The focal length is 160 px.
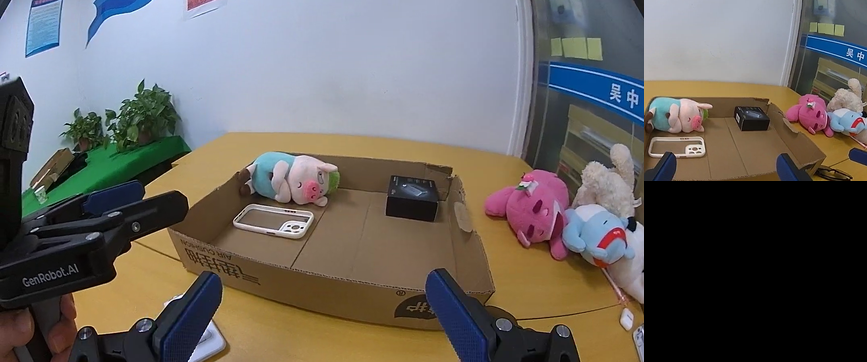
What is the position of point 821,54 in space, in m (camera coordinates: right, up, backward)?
(0.468, 0.257, -1.021)

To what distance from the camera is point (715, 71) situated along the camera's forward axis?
97.9cm

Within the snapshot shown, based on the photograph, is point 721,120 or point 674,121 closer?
point 674,121

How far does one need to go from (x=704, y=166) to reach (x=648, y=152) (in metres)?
0.148

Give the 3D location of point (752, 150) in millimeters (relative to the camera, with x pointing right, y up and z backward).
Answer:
(-6, -170, -421)

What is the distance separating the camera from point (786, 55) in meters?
1.159

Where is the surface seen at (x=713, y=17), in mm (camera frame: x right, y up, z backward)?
(-233, 446, -850)

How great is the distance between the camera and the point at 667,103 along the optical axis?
0.380 m

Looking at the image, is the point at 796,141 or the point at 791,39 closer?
the point at 796,141

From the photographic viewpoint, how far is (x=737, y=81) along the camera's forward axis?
106.8 cm

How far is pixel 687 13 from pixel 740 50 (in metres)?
0.409

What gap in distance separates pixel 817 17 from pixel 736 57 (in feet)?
2.260

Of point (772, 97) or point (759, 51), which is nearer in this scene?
point (772, 97)

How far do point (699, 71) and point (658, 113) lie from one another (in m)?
0.611

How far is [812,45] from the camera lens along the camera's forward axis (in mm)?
1093

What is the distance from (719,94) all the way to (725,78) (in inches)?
9.93

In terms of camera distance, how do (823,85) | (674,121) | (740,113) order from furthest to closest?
(823,85), (740,113), (674,121)

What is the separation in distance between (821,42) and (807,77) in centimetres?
29.2

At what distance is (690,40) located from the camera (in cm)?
84.2

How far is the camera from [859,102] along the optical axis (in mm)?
673

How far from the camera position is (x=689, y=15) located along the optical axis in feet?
2.575

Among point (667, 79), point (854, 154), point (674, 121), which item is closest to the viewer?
point (854, 154)

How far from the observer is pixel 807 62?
45.16 inches
